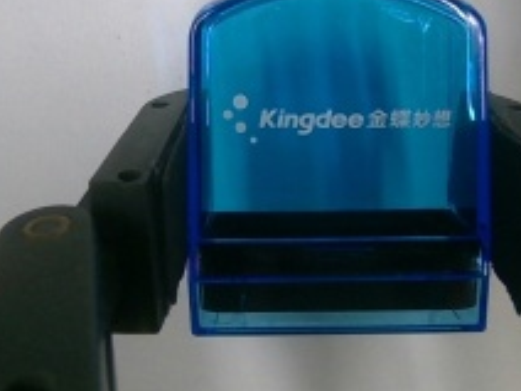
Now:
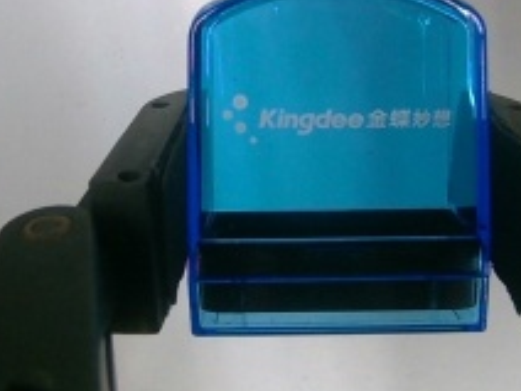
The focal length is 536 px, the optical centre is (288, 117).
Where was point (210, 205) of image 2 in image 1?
moved
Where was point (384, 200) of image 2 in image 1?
moved
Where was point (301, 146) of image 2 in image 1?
moved
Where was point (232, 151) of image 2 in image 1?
moved
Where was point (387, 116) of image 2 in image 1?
moved
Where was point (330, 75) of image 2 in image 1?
moved
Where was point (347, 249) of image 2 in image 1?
moved
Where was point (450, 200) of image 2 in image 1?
moved
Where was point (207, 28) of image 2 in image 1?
moved
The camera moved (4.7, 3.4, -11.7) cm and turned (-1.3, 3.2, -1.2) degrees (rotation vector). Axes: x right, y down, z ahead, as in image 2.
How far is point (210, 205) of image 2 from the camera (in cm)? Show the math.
Same point in image 1: it moved, so can't triangulate
Depth by eye ≈ 8.5 cm
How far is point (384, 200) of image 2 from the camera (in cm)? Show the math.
Same point in image 1: it moved, so can't triangulate
Depth by eye ≈ 8.6 cm
